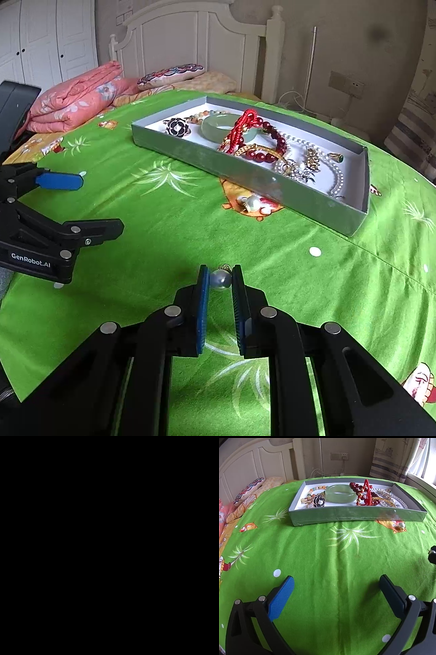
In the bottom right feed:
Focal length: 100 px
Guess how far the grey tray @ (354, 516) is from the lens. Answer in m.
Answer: around 0.161 m
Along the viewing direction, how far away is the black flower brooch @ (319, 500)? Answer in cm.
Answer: around 17.9 cm
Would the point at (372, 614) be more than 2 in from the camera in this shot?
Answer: yes
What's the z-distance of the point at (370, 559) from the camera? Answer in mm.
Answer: around 125 mm
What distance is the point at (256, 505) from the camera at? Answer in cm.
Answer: around 27.1 cm
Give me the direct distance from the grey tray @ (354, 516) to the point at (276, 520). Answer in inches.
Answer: around 6.1 in
